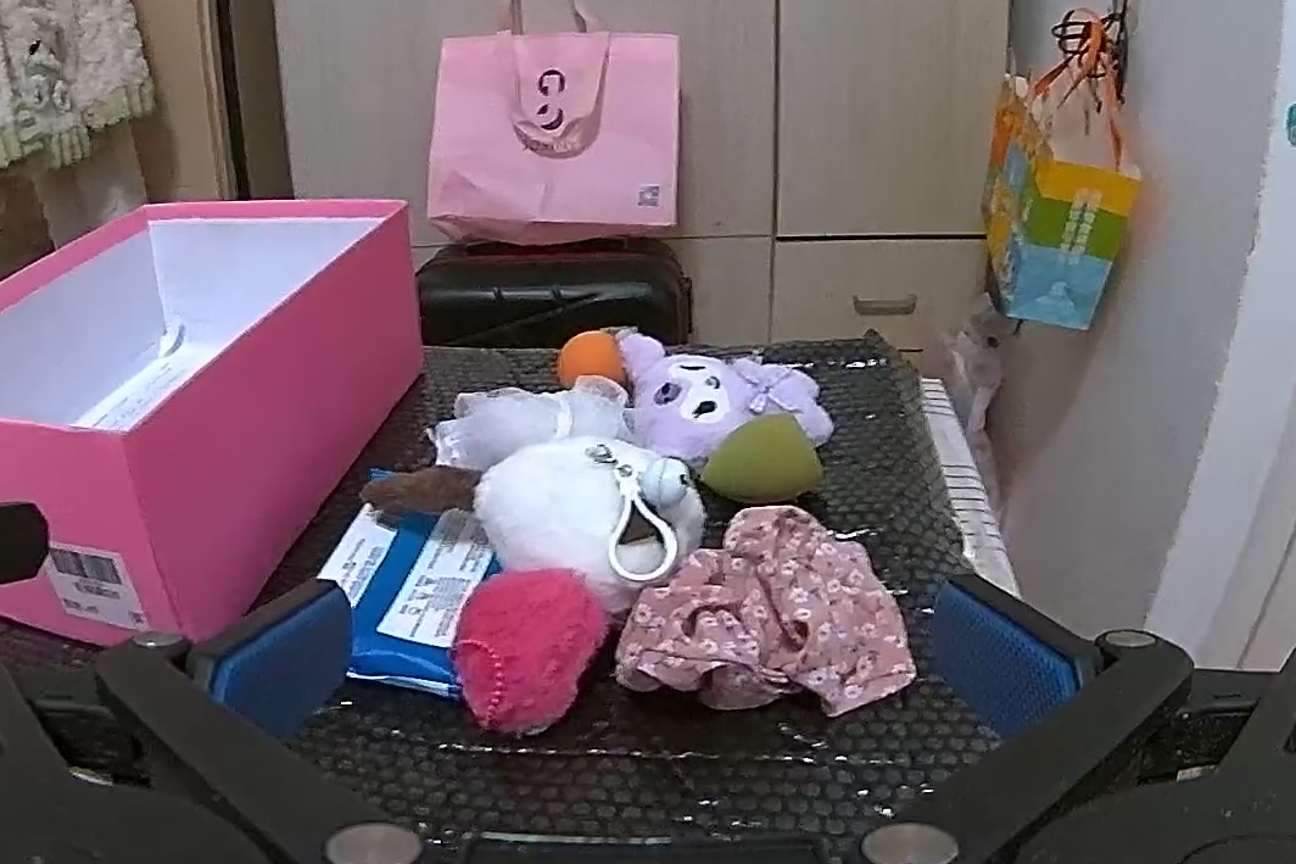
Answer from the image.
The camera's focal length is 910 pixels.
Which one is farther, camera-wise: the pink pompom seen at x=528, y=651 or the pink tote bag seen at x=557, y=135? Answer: The pink tote bag
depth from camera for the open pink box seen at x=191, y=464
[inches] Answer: 12.2 in
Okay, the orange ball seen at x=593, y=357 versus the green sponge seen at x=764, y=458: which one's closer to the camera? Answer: The green sponge
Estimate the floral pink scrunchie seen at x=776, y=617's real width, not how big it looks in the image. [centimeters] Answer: 9.7 cm
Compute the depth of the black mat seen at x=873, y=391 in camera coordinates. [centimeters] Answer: 50.4 cm
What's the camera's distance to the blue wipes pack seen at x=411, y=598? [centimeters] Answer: 34.6 cm
